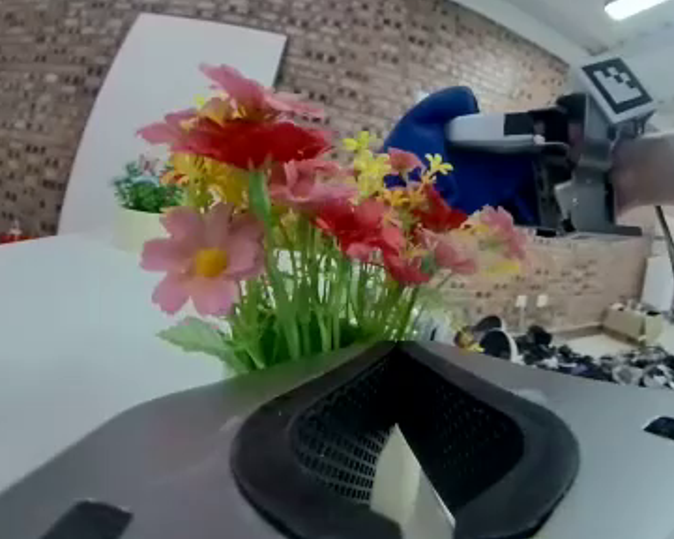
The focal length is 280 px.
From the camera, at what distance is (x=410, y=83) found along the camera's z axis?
4.549 feet

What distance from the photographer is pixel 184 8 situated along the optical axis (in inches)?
43.91

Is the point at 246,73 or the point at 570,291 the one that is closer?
the point at 246,73

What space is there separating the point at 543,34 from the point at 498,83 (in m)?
0.764

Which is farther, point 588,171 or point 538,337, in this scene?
point 538,337

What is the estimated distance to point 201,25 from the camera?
111.8 centimetres

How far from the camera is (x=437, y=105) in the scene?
0.201 metres

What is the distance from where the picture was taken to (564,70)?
147.1 centimetres

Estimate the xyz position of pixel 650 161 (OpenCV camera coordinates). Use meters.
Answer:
(0.233, -0.069, 0.123)

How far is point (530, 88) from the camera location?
1.480m

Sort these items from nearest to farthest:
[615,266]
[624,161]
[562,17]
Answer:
[624,161], [562,17], [615,266]

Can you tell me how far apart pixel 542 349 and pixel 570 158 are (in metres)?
2.062

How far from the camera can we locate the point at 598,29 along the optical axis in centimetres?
123.8

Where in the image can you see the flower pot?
(141, 227)

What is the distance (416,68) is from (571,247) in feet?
6.209

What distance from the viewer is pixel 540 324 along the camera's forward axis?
1.956 meters

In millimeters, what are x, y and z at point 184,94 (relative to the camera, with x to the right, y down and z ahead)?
(-770, -787, 1150)

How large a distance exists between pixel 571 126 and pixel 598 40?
3.185 meters
